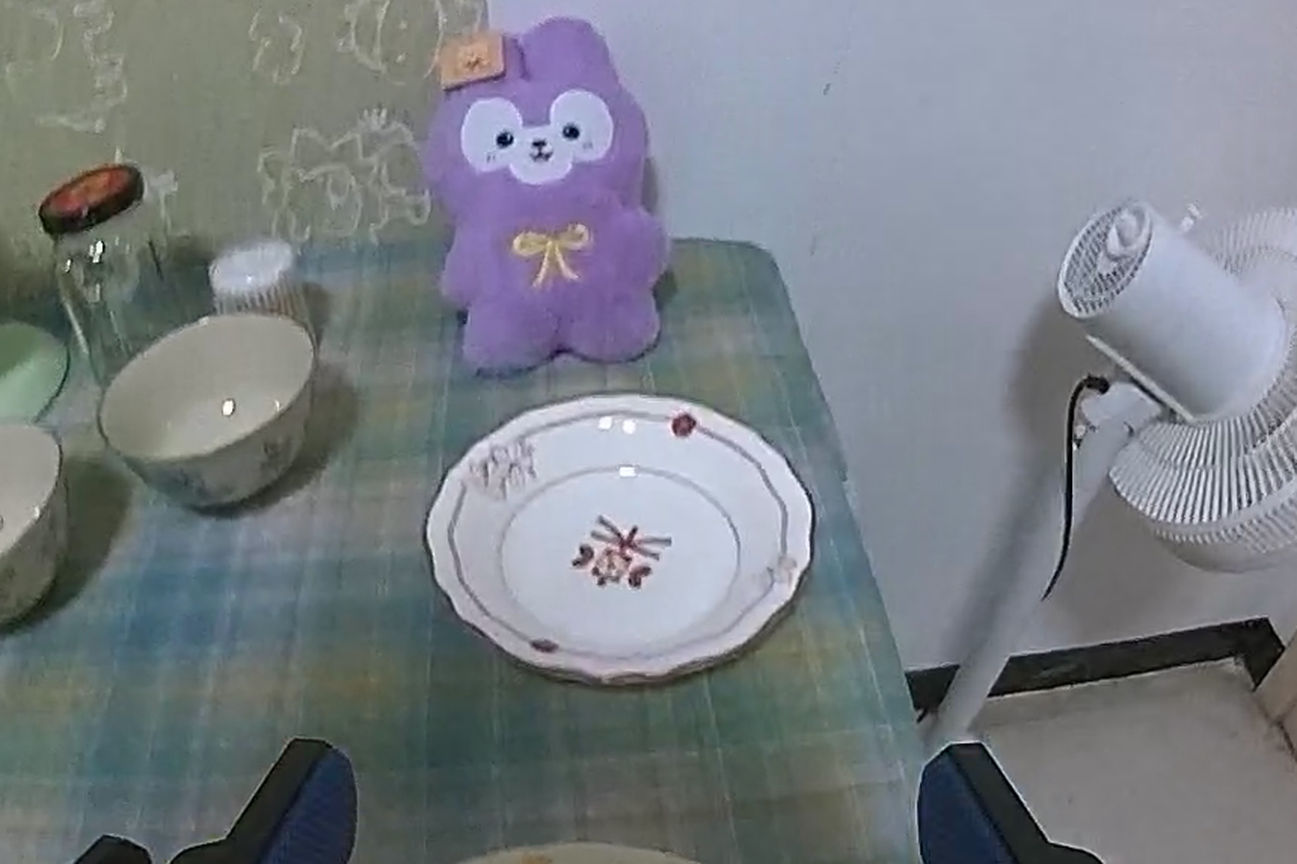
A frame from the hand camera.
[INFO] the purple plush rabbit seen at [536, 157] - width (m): 0.118
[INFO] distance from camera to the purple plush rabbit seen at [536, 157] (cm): 50.8
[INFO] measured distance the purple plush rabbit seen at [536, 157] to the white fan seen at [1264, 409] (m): 0.504
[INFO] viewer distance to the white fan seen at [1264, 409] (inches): 20.7
